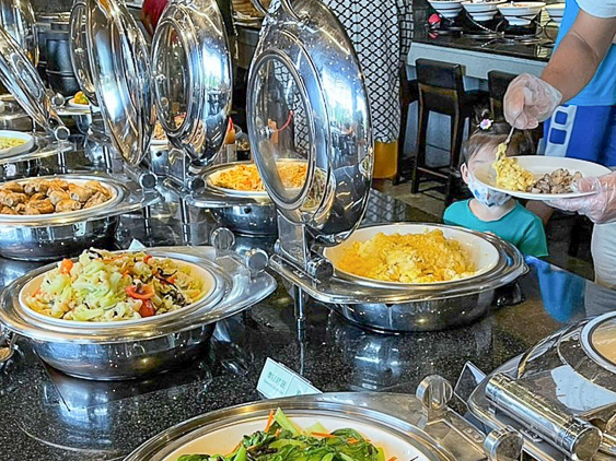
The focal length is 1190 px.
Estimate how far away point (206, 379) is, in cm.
179.8
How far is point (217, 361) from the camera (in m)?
1.863
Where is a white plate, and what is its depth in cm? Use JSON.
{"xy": [305, 421], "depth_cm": 150.8}
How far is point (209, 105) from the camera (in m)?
2.223
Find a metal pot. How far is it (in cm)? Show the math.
Location: (149, 332)
Edges: (35, 350), (276, 286)
Apparent span = √((276 − 35)² + (350 − 286)²) = 249 px
True span ≈ 37.3 cm
Distance from the camera = focal length × true span ÷ apparent span = 1190 × 37.3 ÷ 249 = 178.3 cm
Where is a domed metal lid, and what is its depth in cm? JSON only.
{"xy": [310, 115], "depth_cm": 165.8}
